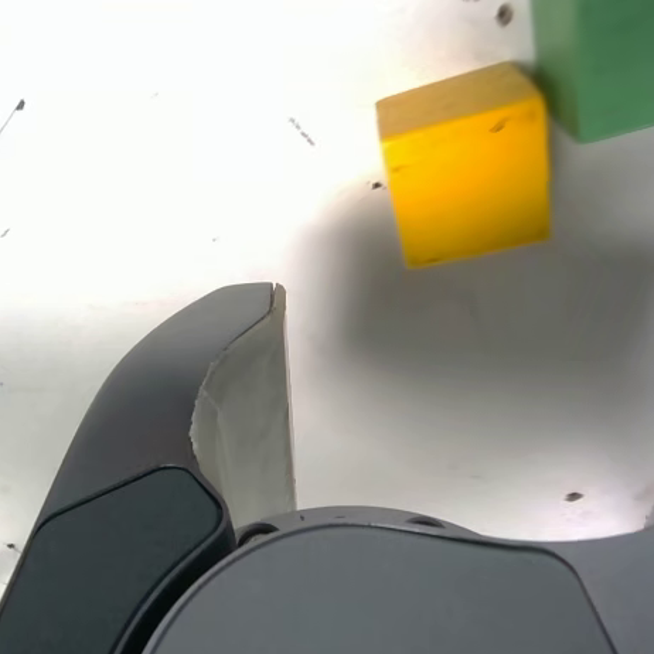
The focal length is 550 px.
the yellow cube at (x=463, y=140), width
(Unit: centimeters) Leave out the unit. 4.0
